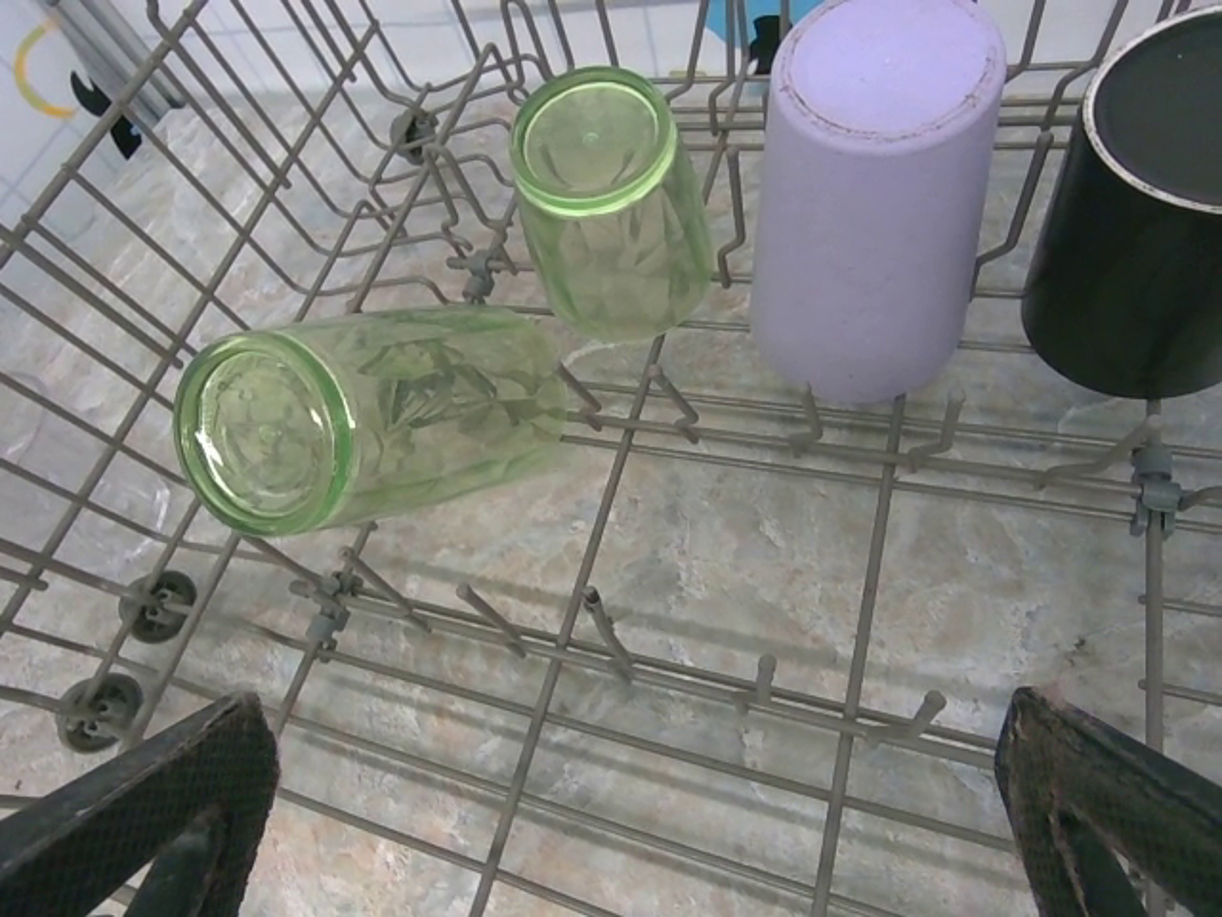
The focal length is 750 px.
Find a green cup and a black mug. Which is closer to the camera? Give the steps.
Green cup: pixel (604, 176), depth: about 27.3 cm
Black mug: pixel (1121, 304), depth: about 23.4 cm
Compare the depths: 23.4 < 27.3
Closer to the camera: black mug
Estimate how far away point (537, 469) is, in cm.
37.2
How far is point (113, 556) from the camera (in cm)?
40.9
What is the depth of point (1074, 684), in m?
0.269
